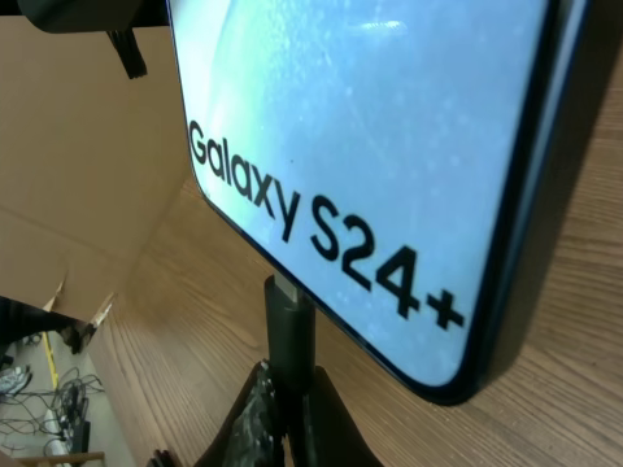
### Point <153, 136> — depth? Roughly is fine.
85 cm

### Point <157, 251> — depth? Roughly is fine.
87 cm

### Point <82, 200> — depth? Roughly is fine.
81 cm

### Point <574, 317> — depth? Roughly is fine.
35 cm

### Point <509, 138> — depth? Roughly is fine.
4 cm

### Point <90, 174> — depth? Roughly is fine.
81 cm

